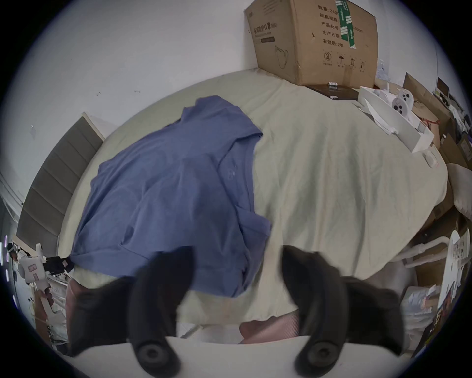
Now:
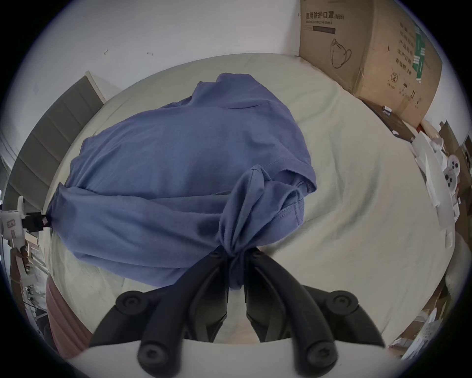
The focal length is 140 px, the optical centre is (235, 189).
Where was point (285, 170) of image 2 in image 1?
[235, 135]
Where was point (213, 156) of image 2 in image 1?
[198, 142]
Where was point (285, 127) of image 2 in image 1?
[236, 118]
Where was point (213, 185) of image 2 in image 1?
[200, 152]
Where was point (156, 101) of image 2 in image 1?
[155, 126]
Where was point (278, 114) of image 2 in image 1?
[232, 113]
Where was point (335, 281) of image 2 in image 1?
[278, 178]
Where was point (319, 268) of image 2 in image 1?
[263, 172]
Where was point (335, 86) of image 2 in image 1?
[282, 83]
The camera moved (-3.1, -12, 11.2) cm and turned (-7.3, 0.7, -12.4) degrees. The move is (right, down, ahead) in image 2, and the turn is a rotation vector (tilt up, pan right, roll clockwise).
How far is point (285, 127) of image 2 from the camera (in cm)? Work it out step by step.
Match in image 1: (236, 118)
Lens distortion: too large to triangulate
Depth ≈ 17.8 cm
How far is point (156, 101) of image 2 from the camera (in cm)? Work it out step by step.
Match in image 1: (155, 126)
Lens distortion: too large to triangulate
Depth ≈ 30.7 cm
